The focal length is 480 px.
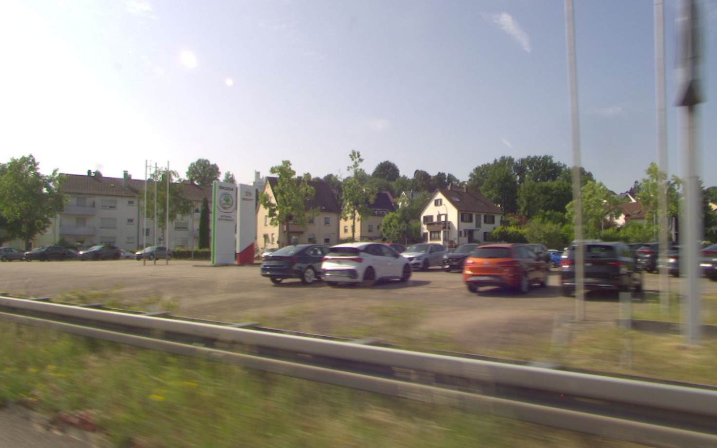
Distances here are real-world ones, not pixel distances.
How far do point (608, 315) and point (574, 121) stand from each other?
3.90m

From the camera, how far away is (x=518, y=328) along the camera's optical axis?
8.68m

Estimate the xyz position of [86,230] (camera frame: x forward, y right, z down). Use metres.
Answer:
(71.61, -38.60, 0.90)

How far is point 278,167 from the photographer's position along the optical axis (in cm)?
5848

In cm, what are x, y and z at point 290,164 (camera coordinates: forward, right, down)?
(5889, -810, -689)

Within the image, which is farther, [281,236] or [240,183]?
[281,236]

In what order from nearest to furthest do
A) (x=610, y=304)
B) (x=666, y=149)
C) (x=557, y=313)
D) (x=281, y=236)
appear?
(x=666, y=149) < (x=557, y=313) < (x=610, y=304) < (x=281, y=236)

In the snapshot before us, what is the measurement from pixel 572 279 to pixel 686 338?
4.91 meters

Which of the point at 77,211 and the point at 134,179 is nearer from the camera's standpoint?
the point at 77,211

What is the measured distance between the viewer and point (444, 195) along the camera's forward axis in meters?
77.8

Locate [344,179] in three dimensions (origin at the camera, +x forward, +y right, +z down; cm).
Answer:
(5988, -156, -526)

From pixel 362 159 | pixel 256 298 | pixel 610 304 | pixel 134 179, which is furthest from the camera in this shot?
pixel 134 179

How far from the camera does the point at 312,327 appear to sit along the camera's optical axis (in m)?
10.1

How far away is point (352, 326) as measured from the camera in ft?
32.8

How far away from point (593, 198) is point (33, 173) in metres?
66.9

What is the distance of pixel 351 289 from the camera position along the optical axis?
1646cm

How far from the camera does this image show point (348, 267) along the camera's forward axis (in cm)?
1644

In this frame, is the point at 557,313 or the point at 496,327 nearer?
the point at 496,327

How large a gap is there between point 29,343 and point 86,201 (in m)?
76.1

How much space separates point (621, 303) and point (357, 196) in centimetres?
4614

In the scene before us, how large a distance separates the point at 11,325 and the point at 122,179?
3147 inches

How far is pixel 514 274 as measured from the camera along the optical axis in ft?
42.7

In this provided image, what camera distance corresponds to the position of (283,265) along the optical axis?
17.7 m
